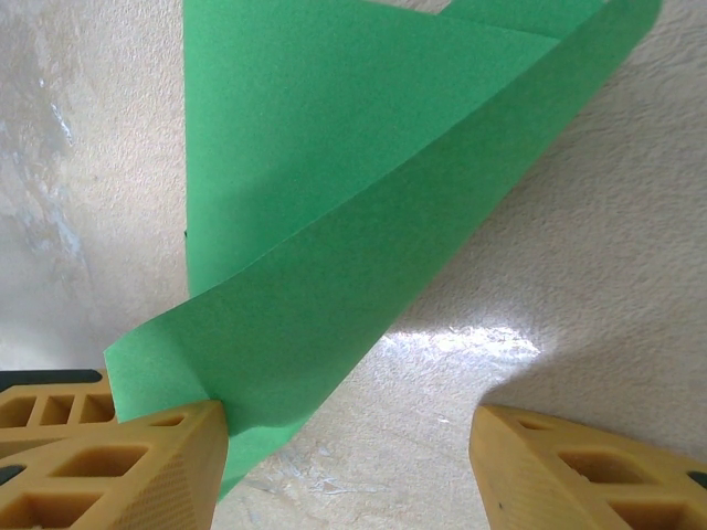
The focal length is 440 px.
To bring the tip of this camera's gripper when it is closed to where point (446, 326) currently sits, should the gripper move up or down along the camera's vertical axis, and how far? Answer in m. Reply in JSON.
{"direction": "up", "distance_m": 0.021}

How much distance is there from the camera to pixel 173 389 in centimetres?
8.7

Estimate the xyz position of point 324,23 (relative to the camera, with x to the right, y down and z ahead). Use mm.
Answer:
(-4, -40, 72)

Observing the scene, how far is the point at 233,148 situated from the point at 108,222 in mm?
68

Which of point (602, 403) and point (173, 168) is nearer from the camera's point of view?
point (602, 403)

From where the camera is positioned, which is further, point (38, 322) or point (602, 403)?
point (38, 322)

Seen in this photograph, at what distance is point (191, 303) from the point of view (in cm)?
7.6

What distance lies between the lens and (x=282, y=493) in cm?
14.4

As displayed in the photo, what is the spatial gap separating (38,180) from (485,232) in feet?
0.49

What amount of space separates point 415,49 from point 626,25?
0.091 ft

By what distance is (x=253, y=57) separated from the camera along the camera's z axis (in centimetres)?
8.0

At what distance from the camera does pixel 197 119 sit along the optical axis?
95mm

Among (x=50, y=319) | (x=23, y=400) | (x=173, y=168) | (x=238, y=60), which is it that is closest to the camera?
(x=238, y=60)

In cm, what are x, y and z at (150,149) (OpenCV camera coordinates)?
(-5.1, -2.9, 11.1)

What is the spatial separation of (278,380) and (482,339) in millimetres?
41

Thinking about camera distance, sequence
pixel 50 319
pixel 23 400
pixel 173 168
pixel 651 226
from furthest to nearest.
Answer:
pixel 50 319
pixel 23 400
pixel 173 168
pixel 651 226

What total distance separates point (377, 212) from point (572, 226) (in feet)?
0.10

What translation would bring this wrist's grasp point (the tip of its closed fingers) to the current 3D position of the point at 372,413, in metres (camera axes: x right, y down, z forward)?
(0.005, 0.003, 0.013)

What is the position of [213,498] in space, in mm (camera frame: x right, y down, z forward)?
(-28, 48, 88)

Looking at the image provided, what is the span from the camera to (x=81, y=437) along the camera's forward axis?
0.240ft

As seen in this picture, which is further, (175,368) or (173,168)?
(173,168)

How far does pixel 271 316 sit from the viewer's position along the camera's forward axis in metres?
0.08

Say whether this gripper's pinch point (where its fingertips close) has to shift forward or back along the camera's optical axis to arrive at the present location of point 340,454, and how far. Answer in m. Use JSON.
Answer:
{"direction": "forward", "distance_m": 0.026}

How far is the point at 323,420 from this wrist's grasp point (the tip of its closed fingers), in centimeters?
2.7

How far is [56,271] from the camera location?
167 millimetres

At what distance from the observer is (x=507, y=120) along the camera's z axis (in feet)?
0.21

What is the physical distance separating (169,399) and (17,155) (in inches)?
4.58
